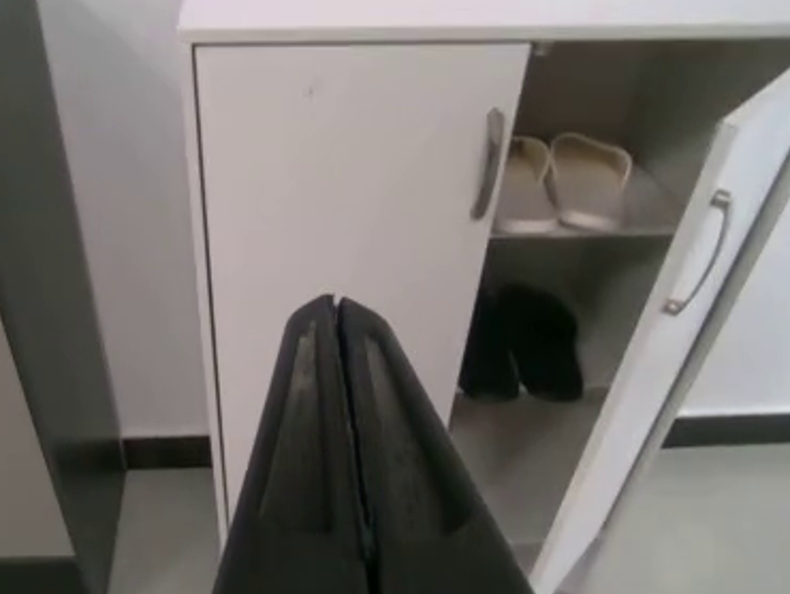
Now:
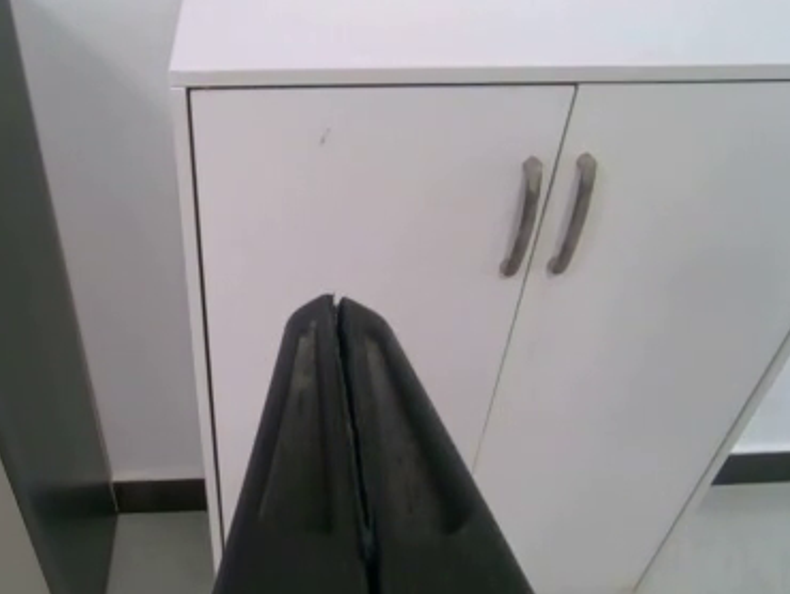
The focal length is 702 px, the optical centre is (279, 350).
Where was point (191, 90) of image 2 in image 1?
[195, 47]
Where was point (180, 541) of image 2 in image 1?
[185, 496]
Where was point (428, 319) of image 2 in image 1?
[406, 260]
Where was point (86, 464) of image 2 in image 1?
[98, 422]
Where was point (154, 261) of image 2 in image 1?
[162, 224]
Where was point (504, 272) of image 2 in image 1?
[474, 216]
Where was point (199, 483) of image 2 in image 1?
[204, 441]
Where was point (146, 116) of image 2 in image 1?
[155, 87]
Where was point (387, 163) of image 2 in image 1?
[367, 114]
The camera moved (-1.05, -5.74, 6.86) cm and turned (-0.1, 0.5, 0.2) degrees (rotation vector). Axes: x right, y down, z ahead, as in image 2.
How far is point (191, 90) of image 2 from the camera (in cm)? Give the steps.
In image 1: (195, 47)
Lens distortion: small
Without the rotation = (195, 47) rotated by (0.1, -0.5, -0.2) degrees = (188, 46)
Disparity in y = 46 - 90 = -44 px
Pixels from centre = 46 - 350 = -304 px
Depth = (focal length * move down - pixels from centre * move ahead) / disparity = (702 * (-5.74) - (-304) * 6.86) / (-44) = (-4029.48 - (-2085.44)) / (-44) = -1944.04 / (-44) = 44.2 cm
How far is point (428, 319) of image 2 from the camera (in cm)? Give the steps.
In image 1: (406, 260)
Lens distortion: small
Without the rotation = (406, 260) rotated by (0.1, -0.5, -0.2) degrees = (399, 258)
Disparity in y = 258 - 319 = -61 px
Pixels from centre = 258 - 350 = -92 px
Depth = (focal length * move down - pixels from centre * move ahead) / disparity = (702 * (-5.74) - (-92) * 6.86) / (-61) = (-4029.48 - (-631.12)) / (-61) = -3398.36 / (-61) = 55.7 cm
